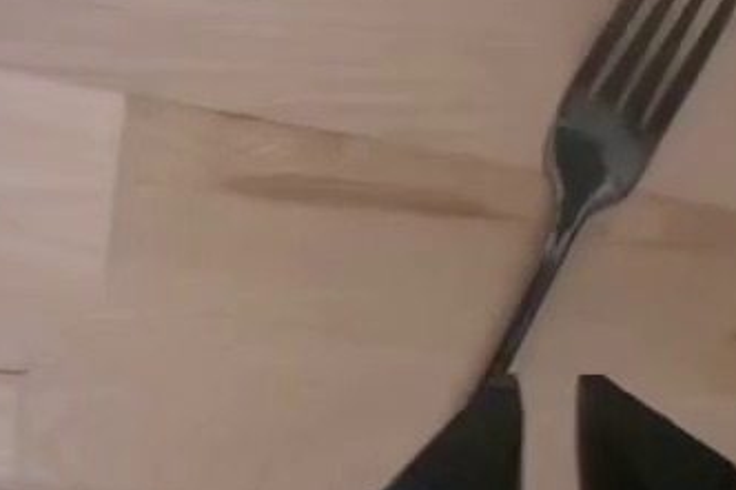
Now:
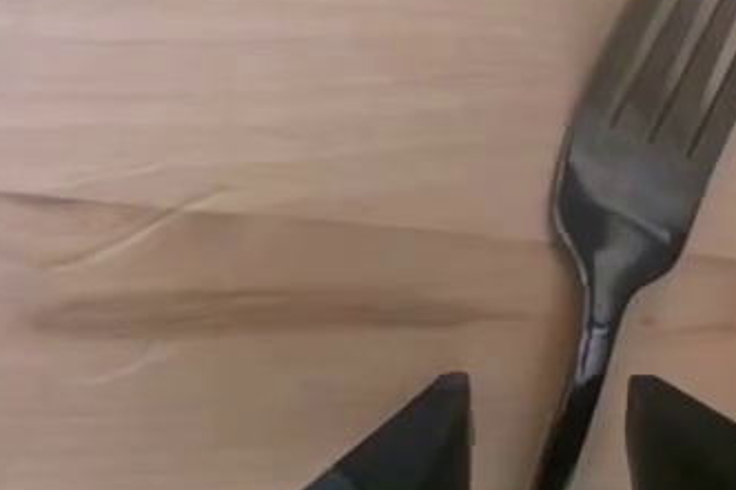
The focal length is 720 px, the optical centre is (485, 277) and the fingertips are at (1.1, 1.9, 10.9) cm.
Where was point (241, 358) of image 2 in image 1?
[338, 221]
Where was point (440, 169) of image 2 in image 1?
[474, 116]
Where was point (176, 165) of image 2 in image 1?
[311, 101]
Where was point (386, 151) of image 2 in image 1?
[441, 102]
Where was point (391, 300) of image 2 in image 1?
[432, 196]
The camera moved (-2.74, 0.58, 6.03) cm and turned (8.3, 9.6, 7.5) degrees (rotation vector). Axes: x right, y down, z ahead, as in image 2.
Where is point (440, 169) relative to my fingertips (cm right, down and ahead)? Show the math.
Match in image 1: (474, 116)
Lens distortion: small
Corrected for the turn = (474, 116) rotated by (-8.3, -9.6, -7.5) degrees = (339, 231)
Parallax in x = 339 - 440 = -101 px
Pixels from centre = 339 - 485 = -146 px
Depth = (focal length * move right - pixels from centre * move ahead) / parallax = (720 * (-2.74) - (-146) * 6.03) / (-101) = (-1972.8 - (-880.38)) / (-101) = -1092.42 / (-101) = 10.8 cm
Right of the camera = (x - centre x) * depth / focal length = (440 - 485) * 10.8 / 720 = -0.7 cm
Down from the camera = (y - centre y) * depth / focal length = (169 - 277) * 10.8 / 720 = -1.6 cm
From the fingertips = (right, down, depth) - fingertips = (-0.7, -1.6, 10.8) - (1.1, 1.9, 10.9) = (-1.8, -3.5, -0.1) cm
Between the fingers? no
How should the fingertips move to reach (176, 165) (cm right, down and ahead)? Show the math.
Match in image 1: (311, 101)
Lens distortion: small
Corrected for the turn = (311, 101) rotated by (-8.3, -9.6, -7.5) degrees = (167, 234)
Parallax in y = 234 - 165 = 69 px
Pixels from centre = 234 - 277 = -43 px
Depth = (focal length * move down - pixels from centre * move ahead) / parallax = (720 * 0.58 - (-43) * 6.03) / 69 = (417.6 - (-259.29)) / 69 = 676.89 / 69 = 9.8 cm
Right of the camera = (x - centre x) * depth / focal length = (176 - 485) * 9.8 / 720 = -4.2 cm
Down from the camera = (y - centre y) * depth / focal length = (165 - 277) * 9.8 / 720 = -1.5 cm
From the fingertips = (right, down, depth) - fingertips = (-4.2, -1.5, 9.8) - (1.1, 1.9, 10.9) = (-5.3, -3.4, -1.1) cm
Between the fingers? no
